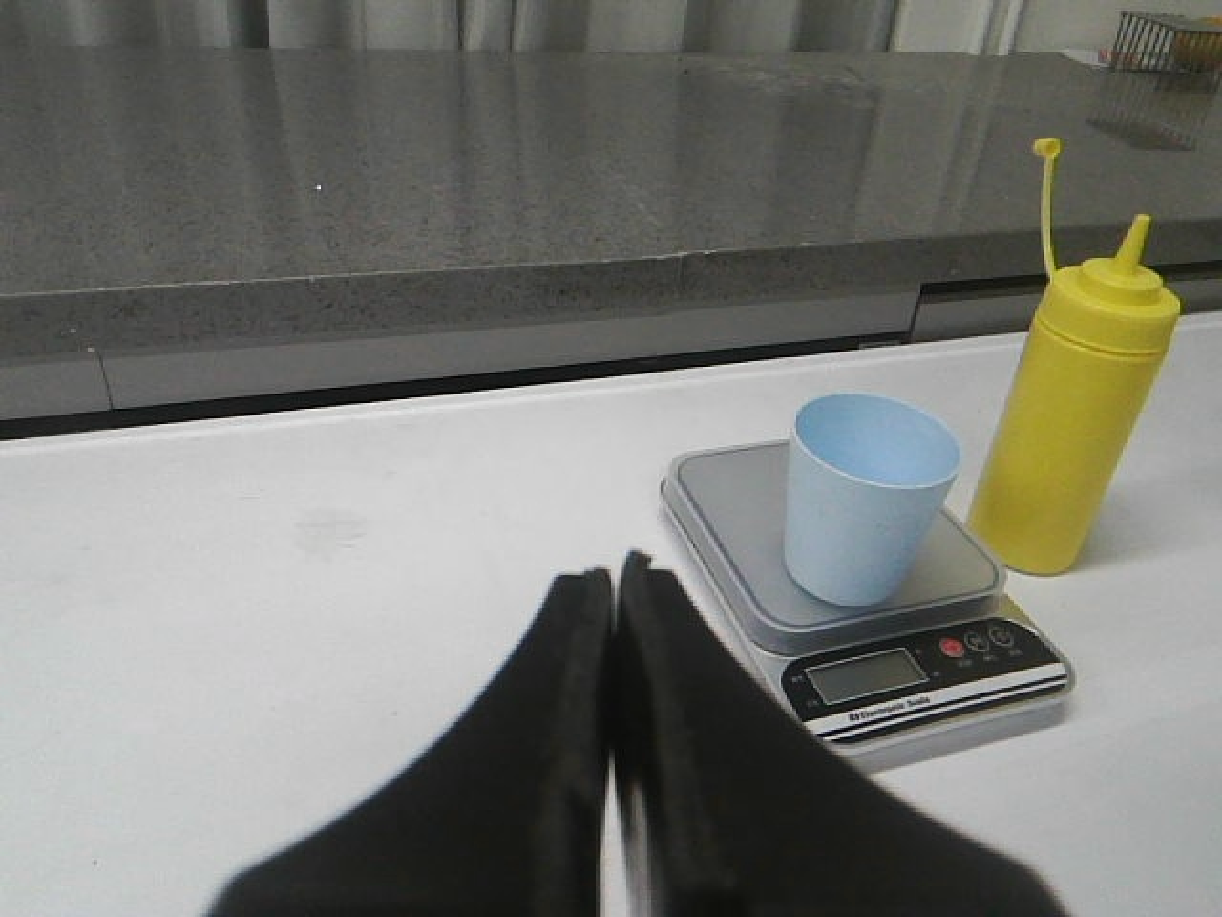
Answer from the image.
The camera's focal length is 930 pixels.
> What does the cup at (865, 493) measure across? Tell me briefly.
About 2.7 inches across.
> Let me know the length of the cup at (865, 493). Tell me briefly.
Roughly 4.0 inches.
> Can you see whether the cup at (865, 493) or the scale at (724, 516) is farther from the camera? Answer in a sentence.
That would be the scale.
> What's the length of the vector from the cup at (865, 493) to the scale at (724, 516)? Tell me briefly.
~4.6 inches
